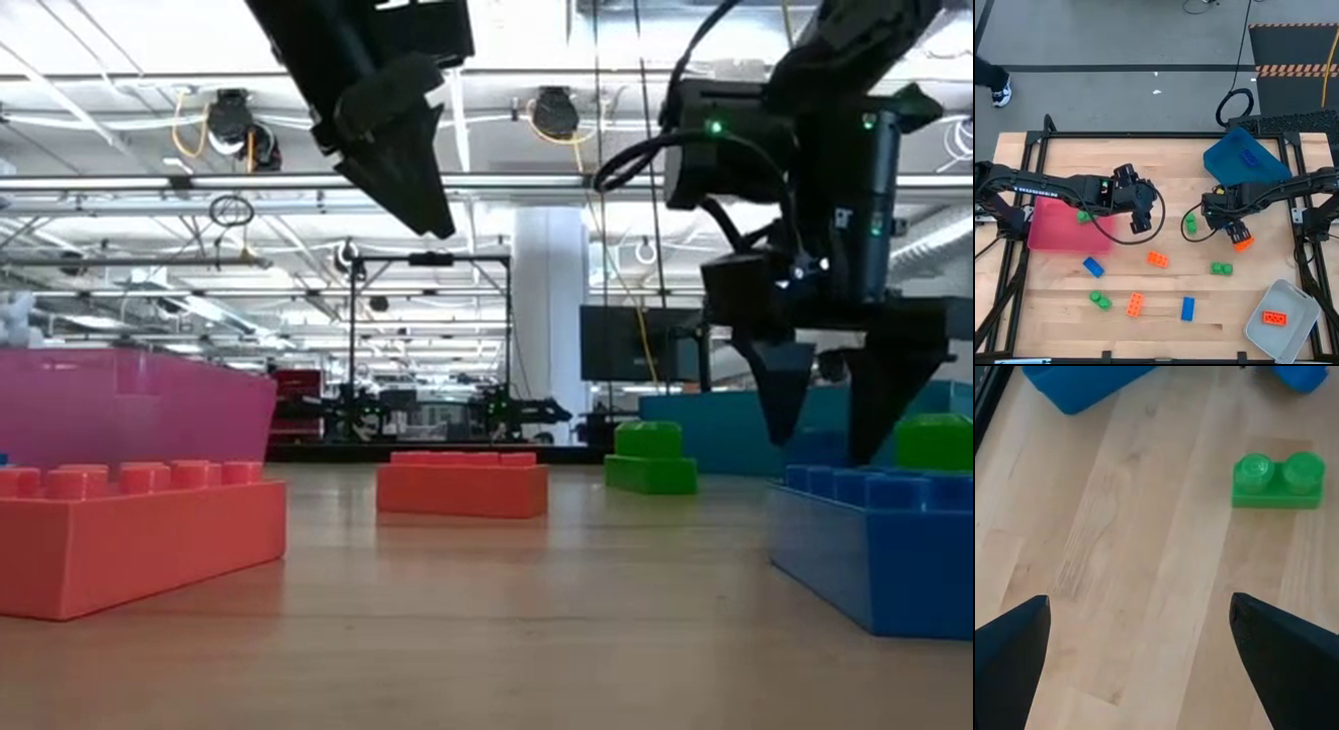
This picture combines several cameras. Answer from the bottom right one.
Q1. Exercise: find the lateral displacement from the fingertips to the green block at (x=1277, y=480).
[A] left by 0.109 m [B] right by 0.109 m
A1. [B]

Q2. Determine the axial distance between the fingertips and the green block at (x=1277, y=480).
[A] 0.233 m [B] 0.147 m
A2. [B]

